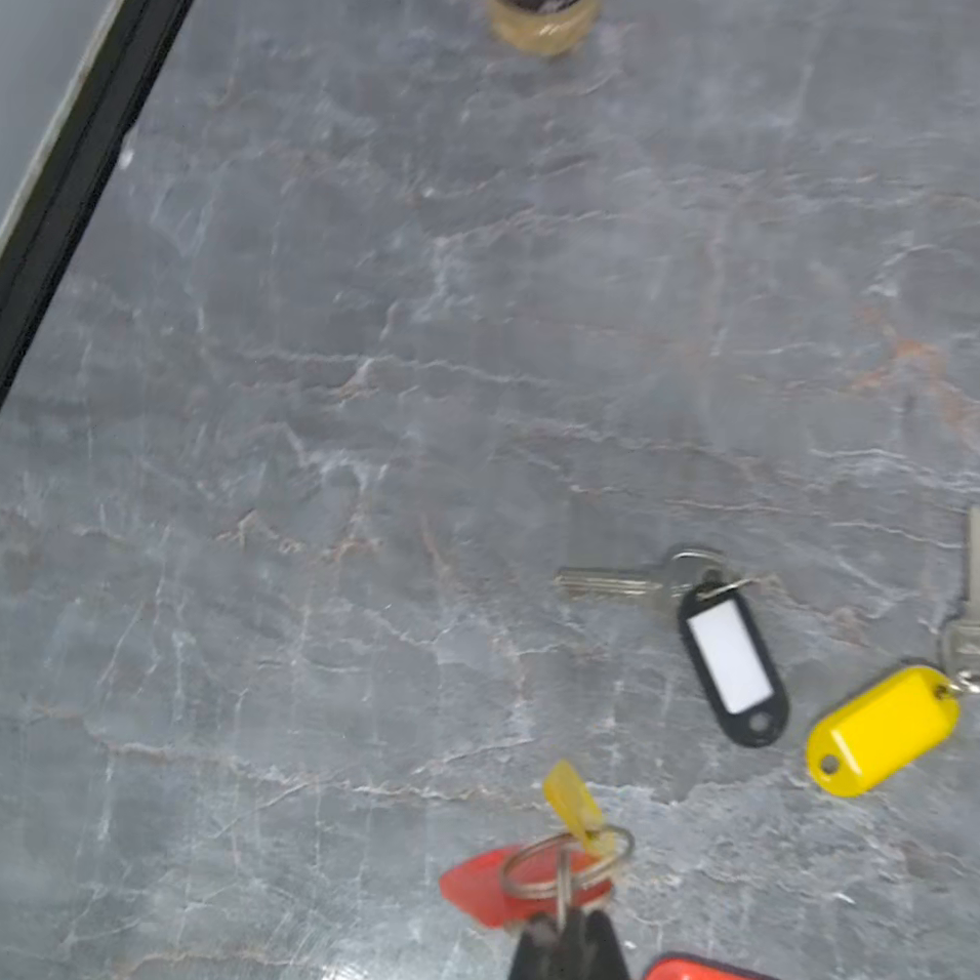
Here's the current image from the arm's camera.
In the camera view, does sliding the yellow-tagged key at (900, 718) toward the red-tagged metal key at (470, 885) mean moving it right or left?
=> left
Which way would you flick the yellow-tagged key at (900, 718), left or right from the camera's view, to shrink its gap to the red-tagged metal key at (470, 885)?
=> left
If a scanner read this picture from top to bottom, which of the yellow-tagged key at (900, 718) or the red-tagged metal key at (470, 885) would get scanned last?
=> the red-tagged metal key
